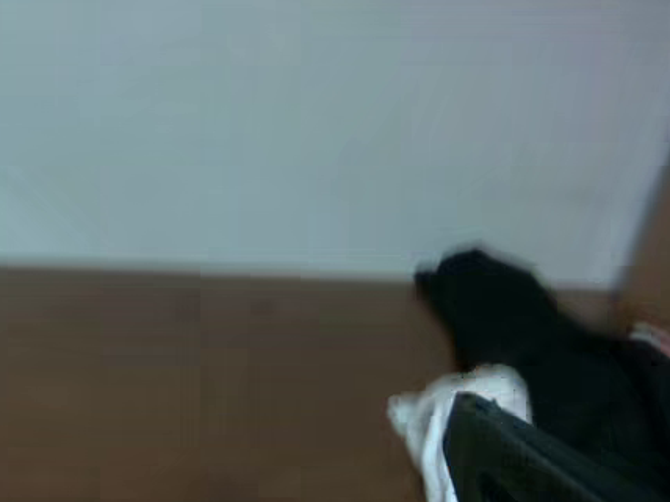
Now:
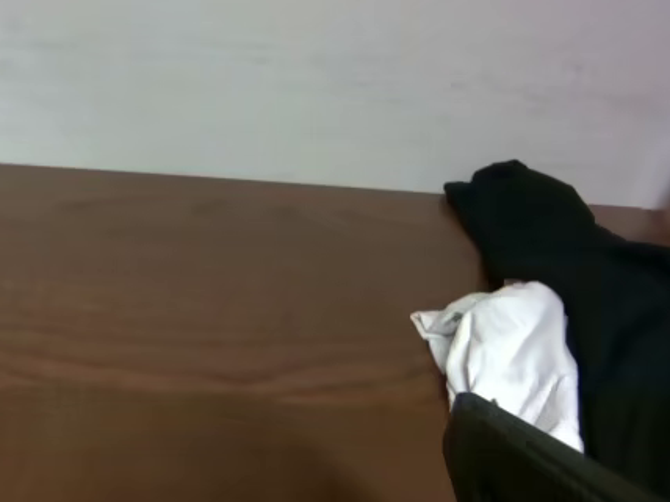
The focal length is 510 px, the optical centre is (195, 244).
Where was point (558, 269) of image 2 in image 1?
[522, 358]
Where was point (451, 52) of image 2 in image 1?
[409, 152]
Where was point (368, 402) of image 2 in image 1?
[349, 501]
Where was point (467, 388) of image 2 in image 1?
[443, 484]
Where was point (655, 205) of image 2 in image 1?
[611, 285]
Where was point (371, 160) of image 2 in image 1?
[344, 250]
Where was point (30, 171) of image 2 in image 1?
[16, 266]
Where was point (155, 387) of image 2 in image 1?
[138, 491]
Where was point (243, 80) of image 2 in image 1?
[220, 179]
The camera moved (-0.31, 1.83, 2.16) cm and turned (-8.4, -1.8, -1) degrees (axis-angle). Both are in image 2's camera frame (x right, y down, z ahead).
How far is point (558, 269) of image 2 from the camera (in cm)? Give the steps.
Same point in image 1: (522, 358)
Lens distortion: small
With the camera's turn undone = (522, 358) rotated by (8.4, 1.8, 1) degrees = (536, 289)
Shift in x = 536 - 558 = -22 px
Pixels from centre = 536 - 195 = 341 px
Depth = (focal length × move right - pixels from centre × move ahead) / shift = (510 × (-0.31) - 341 × 2.16) / (-22) = (-158.1 - 736.56) / (-22) = -894.66 / (-22) = 40.7 cm
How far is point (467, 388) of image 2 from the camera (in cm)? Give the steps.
Same point in image 1: (443, 484)
Lens distortion: small
With the camera's turn undone = (443, 484) rotated by (8.4, 1.8, 1) degrees = (445, 405)
Shift in x = 445 - 467 = -22 px
Pixels from centre = 445 - 195 = 250 px
Depth = (focal length × move right - pixels from centre × move ahead) / shift = (510 × (-0.31) - 250 × 2.16) / (-22) = (-158.1 - 540) / (-22) = -698.1 / (-22) = 31.7 cm
